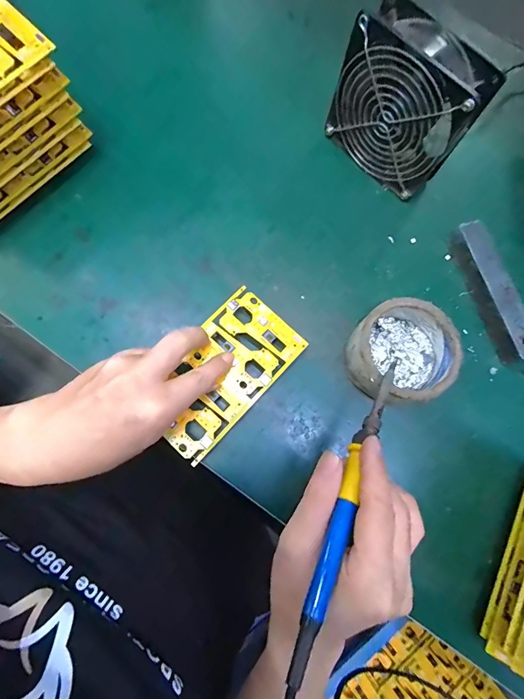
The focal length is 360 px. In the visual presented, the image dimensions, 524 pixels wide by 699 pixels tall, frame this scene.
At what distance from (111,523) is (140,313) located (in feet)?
0.636

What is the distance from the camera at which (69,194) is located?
356mm

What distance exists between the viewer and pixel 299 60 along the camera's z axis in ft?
1.894

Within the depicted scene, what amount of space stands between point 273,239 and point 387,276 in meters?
0.119

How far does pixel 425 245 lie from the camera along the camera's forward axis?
369mm

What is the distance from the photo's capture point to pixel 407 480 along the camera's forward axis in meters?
0.330

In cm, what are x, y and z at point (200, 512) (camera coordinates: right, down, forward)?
(-5.7, 15.2, 33.9)

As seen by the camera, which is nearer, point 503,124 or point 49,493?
point 49,493

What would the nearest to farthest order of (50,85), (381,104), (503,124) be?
1. (50,85)
2. (381,104)
3. (503,124)

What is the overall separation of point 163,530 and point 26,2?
23.01 inches

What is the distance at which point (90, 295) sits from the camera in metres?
0.335

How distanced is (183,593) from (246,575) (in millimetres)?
56

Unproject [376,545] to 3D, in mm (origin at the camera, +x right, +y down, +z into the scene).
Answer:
(66, 113, 210)

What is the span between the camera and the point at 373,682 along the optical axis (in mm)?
556

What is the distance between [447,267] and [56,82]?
38.1 cm

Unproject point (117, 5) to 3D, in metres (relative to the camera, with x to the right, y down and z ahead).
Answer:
(-0.164, -0.391, 0.411)

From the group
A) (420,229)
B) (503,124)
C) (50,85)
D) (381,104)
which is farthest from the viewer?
(503,124)

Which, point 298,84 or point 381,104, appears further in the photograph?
point 298,84

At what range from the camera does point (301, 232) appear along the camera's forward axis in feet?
1.196

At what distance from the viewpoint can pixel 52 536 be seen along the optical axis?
31.3cm

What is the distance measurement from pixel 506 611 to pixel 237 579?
0.206 metres

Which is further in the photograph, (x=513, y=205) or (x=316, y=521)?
(x=513, y=205)

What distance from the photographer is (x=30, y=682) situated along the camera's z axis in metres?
0.200
